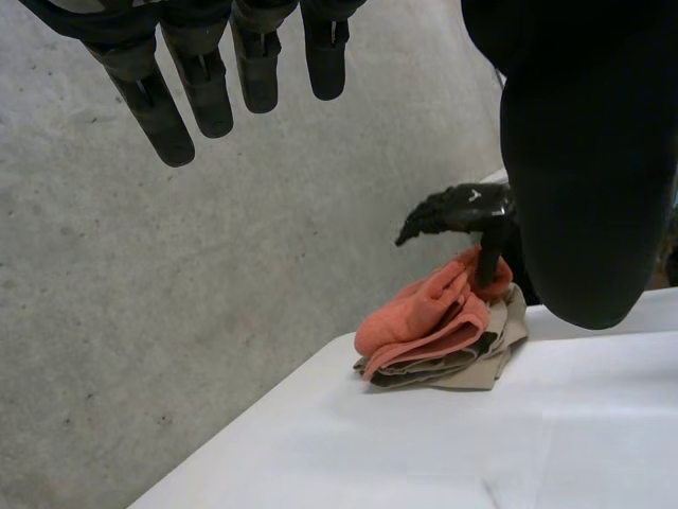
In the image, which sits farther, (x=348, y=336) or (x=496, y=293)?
(x=348, y=336)

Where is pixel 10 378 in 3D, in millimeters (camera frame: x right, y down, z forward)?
(-425, 155, 531)

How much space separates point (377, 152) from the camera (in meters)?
1.307

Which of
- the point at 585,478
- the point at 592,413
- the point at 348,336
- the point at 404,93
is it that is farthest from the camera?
the point at 404,93

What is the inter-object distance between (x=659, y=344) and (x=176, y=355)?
0.682 metres

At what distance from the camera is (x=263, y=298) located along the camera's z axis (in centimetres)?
86.1

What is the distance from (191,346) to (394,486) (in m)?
0.446

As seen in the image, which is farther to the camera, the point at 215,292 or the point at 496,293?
the point at 215,292

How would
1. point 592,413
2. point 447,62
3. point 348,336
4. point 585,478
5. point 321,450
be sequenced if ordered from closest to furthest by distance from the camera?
1. point 585,478
2. point 592,413
3. point 321,450
4. point 348,336
5. point 447,62

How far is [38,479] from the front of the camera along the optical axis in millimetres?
531

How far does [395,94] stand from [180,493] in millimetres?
1348

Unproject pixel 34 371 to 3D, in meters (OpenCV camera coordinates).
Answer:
(-0.409, 0.152, 0.551)

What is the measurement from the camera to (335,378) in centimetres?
74.9

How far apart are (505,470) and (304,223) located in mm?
720

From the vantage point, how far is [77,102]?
665 millimetres

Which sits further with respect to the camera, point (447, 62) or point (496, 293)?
point (447, 62)

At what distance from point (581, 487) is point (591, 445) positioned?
5.1 centimetres

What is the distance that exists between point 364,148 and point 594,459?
3.440ft

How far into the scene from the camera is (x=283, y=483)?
1.626ft

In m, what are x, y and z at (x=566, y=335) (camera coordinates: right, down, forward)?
(0.311, 0.107, 0.569)

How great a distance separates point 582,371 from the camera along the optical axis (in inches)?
18.72

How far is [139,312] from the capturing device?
669 millimetres

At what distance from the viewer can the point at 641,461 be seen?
1.089ft
